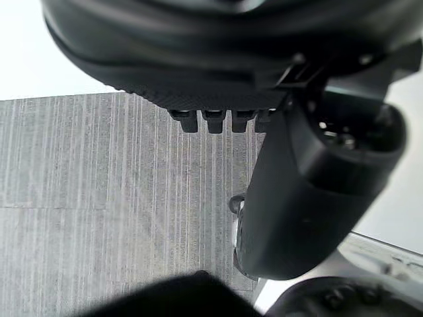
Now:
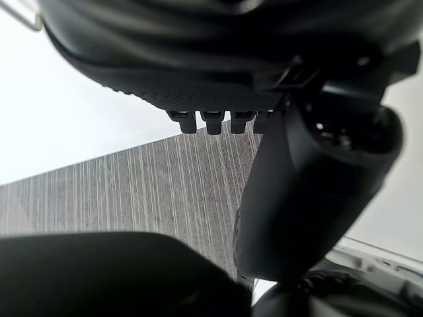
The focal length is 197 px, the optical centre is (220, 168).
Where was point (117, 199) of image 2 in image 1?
[94, 146]
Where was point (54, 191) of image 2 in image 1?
[21, 122]
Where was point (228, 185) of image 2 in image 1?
[216, 154]
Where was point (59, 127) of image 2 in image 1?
[39, 48]
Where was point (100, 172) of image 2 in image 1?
[78, 112]
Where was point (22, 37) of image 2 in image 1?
out of view
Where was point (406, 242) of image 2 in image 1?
[385, 228]
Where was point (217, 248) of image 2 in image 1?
[192, 213]
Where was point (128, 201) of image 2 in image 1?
[106, 149]
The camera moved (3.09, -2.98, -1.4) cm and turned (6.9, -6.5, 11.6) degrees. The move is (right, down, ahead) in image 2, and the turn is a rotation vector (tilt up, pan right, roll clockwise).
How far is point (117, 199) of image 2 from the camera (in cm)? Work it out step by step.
In image 1: (94, 146)
Lens distortion: small
With the camera's turn undone = (94, 146) rotated by (-6.9, 6.5, -11.6) degrees = (124, 192)
Shift in x = 124 − 117 = 7 px, too small to triangulate
Estimated depth ≈ 75.1 cm
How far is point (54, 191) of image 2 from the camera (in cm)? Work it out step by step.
In image 1: (21, 122)
Lens distortion: small
With the camera's turn undone = (21, 122) rotated by (-6.9, 6.5, -11.6) degrees = (61, 184)
Shift in x = 61 − 54 = 7 px, too small to triangulate
Estimated depth ≈ 82.5 cm
